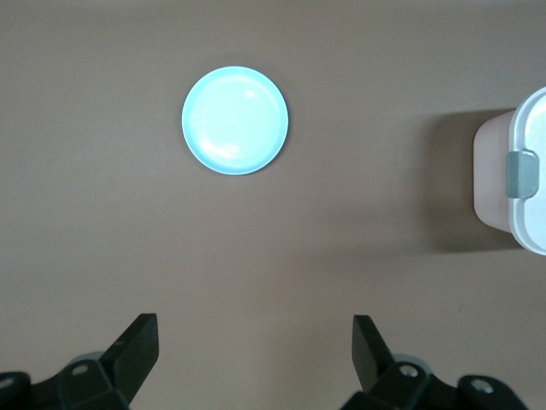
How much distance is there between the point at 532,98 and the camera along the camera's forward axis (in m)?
0.445

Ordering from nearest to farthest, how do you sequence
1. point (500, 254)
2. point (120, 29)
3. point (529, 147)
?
point (529, 147) < point (120, 29) < point (500, 254)

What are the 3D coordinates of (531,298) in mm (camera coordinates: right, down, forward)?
(491, 172, 628)

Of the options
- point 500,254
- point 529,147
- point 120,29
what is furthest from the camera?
point 500,254

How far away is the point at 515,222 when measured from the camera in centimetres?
45.9

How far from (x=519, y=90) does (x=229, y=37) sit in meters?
0.526

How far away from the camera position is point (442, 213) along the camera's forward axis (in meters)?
0.611

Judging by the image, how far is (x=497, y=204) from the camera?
1.721 feet

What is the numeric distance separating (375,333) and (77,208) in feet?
2.061

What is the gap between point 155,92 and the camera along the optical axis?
1.927ft

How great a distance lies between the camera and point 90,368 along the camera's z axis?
106mm

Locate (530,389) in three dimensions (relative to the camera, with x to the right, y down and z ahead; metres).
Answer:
(0.500, 0.356, 0.647)

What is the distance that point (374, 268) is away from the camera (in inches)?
24.44

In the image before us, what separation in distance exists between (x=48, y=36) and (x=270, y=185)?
471mm

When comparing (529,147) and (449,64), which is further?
(449,64)

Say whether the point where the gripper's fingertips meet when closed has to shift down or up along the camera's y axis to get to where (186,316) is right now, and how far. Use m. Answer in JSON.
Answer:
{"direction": "down", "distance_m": 0.143}

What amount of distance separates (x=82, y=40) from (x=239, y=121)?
1.021 ft

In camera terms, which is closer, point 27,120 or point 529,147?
point 529,147

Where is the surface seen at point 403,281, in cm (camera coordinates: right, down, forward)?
(24.3, 13.8, 62.4)

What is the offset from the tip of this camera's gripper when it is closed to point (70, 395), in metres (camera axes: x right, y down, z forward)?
(-0.047, -0.010, -0.072)

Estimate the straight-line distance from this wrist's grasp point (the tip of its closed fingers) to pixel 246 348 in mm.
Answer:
516

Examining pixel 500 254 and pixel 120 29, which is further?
pixel 500 254

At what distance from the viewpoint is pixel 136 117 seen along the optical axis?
1.940 feet

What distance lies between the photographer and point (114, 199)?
0.606 m

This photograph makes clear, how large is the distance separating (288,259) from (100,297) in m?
0.366

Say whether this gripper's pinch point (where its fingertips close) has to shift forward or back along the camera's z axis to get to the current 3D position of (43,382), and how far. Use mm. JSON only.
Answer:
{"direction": "back", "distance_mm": 60}

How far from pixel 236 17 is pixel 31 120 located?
1.350 ft
